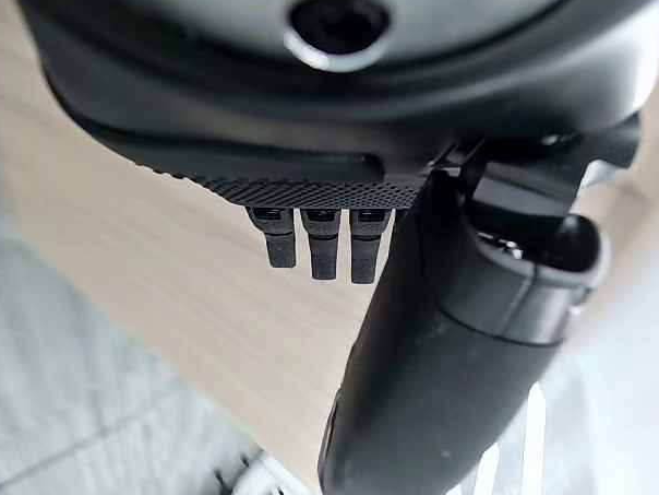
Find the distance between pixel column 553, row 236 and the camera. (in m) ~0.058 m.
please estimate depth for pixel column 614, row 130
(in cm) ~5.1 cm.
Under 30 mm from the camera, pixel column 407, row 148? Nope.
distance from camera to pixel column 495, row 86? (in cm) ~4.6 cm.
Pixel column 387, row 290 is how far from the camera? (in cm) ~6.9 cm.
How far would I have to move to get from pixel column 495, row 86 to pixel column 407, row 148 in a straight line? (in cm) ~1.6 cm.
